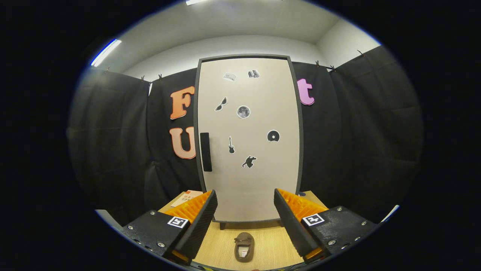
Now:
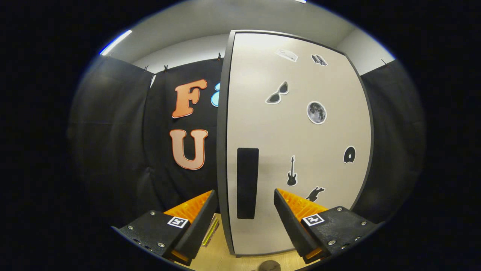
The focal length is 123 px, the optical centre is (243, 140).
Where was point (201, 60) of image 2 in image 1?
[189, 69]
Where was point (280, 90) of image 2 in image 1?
[222, 103]
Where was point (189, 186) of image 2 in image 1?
[187, 174]
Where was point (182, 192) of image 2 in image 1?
[181, 180]
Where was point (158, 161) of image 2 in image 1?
[161, 155]
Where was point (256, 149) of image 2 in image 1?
[207, 133]
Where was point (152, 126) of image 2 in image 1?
[154, 126]
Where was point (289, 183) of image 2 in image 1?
[230, 151]
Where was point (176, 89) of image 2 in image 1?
[171, 95]
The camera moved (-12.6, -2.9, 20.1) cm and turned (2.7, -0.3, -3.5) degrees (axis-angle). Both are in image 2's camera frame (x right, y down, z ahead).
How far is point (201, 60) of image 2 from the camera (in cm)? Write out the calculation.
In image 1: (189, 69)
Lens distortion: too large to triangulate
Depth by eye ≈ 81.8 cm
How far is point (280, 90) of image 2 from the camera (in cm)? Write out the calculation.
In image 1: (222, 103)
Lens distortion: too large to triangulate
Depth by eye ≈ 19.5 cm
